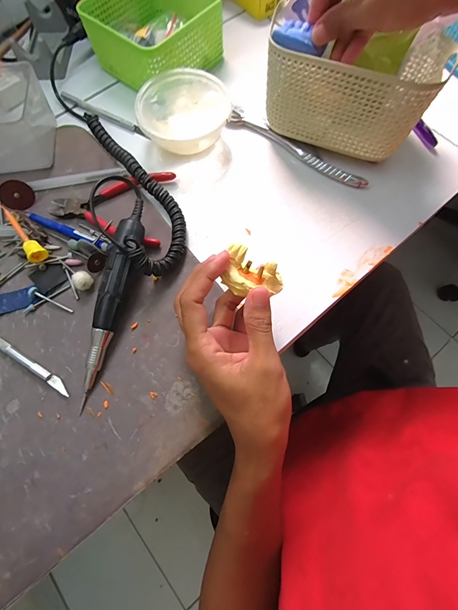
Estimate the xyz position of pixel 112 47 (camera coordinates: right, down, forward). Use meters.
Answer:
(-0.137, -0.302, 0.347)

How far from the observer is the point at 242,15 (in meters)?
0.430

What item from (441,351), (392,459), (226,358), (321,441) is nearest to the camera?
(226,358)

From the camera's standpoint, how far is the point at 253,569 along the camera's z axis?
242 mm

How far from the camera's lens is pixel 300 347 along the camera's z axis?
94.9 cm

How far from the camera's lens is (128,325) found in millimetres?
280

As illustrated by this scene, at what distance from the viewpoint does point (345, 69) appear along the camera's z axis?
0.846 ft

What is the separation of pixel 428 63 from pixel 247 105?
19.3 centimetres

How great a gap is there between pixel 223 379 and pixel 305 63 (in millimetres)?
285

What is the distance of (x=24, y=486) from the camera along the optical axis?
0.238m

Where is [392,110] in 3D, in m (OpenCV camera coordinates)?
(0.150, -0.178, 0.271)

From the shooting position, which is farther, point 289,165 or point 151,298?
point 289,165

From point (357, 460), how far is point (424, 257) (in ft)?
3.577

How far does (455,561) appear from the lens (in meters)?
0.170

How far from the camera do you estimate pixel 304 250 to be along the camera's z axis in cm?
31.6

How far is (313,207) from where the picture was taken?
32.8 centimetres

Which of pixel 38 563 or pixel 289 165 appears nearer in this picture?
pixel 38 563

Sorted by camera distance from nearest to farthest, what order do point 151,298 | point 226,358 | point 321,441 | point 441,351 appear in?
point 226,358, point 151,298, point 321,441, point 441,351

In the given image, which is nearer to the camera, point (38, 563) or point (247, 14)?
point (38, 563)

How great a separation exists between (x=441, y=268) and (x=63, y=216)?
130.0 centimetres

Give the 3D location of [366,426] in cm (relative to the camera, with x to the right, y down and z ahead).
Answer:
(19.3, 17.0, 41.5)

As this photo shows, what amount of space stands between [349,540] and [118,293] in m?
0.277

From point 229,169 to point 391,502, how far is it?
0.363m
